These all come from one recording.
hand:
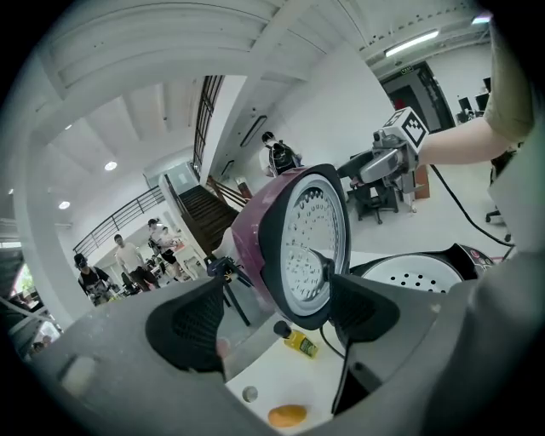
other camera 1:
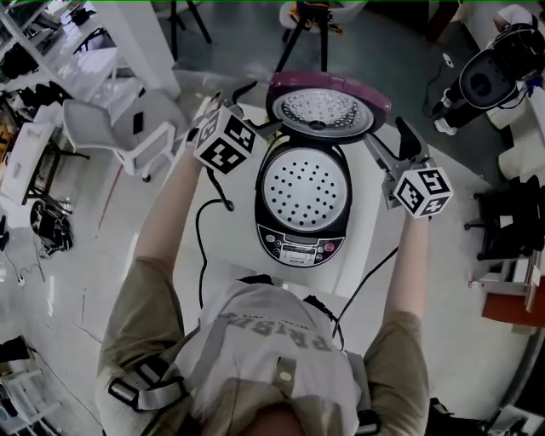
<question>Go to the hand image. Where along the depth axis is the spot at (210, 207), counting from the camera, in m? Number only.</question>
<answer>4.25</answer>
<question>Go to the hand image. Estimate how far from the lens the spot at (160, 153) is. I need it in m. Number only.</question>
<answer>4.32</answer>
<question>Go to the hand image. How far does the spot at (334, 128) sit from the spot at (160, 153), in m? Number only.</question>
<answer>6.76</answer>
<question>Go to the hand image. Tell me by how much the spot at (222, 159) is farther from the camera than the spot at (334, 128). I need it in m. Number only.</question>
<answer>1.97</answer>
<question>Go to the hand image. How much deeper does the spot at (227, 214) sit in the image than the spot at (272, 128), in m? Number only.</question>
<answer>1.15</answer>
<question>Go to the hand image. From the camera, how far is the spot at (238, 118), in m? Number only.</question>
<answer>2.34</answer>
